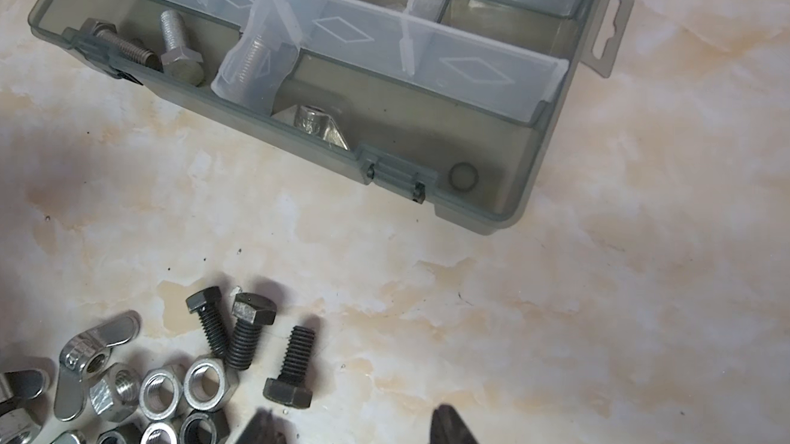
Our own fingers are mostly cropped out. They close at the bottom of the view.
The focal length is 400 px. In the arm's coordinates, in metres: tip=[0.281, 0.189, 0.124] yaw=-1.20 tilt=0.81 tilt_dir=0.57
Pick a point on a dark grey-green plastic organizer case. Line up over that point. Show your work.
Dark grey-green plastic organizer case: at (470, 2)
Going straight down, the gripper lands at: (395, 384)
Error right in the picture ≈ 0.054 m
Error up in the picture ≈ 0.198 m
Picture right, in the arm's axes = (cos(yaw), sin(yaw)) = (cos(-1.20), sin(-1.20)) = (0.362, -0.932)
Picture up, in the arm's axes = (-sin(yaw), cos(yaw)) = (0.932, 0.362)
Move = error right × picture right + error up × picture up = 0.054 × (0.362, -0.932) + 0.198 × (0.932, 0.362) = (0.204, 0.021) m
Target = tip + move = (0.281, 0.189) + (0.204, 0.021) = (0.485, 0.210) m
Distance to move = √(0.204² + 0.021²) = 0.205 m
Already lined up (within 0.02 m)? 0.205 ≥ 0.02, so no
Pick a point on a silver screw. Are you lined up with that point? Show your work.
Silver screw: at (182, 59)
Going straight down, the gripper lands at: (395, 384)
Error right in the picture ≈ -0.118 m
Error up in the picture ≈ 0.171 m
Picture right, in the arm's axes = (cos(yaw), sin(yaw)) = (cos(-1.20), sin(-1.20)) = (0.362, -0.932)
Picture up, in the arm's axes = (-sin(yaw), cos(yaw)) = (0.932, 0.362)
Move = error right × picture right + error up × picture up = -0.118 × (0.362, -0.932) + 0.171 × (0.932, 0.362) = (0.117, 0.172) m
Target = tip + move = (0.281, 0.189) + (0.117, 0.172) = (0.398, 0.361) m
Distance to move = √(0.117² + 0.172²) = 0.208 m
Lined up (within 0.02 m)? 0.208 ≥ 0.02, so no
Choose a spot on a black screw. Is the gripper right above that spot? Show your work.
Black screw: at (202, 301)
Going straight down, the gripper lands at: (395, 384)
Error right in the picture ≈ -0.098 m
Error up in the picture ≈ 0.039 m
Picture right, in the arm's axes = (cos(yaw), sin(yaw)) = (cos(-1.20), sin(-1.20)) = (0.362, -0.932)
Picture up, in the arm's axes = (-sin(yaw), cos(yaw)) = (0.932, 0.362)
Move = error right × picture right + error up × picture up = -0.098 × (0.362, -0.932) + 0.039 × (0.932, 0.362) = (0.001, 0.105) m
Target = tip + move = (0.281, 0.189) + (0.001, 0.105) = (0.282, 0.294) m
Distance to move = √(0.001² + 0.105²) = 0.105 m
Lined up (within 0.02 m)? 0.105 ≥ 0.02, so no
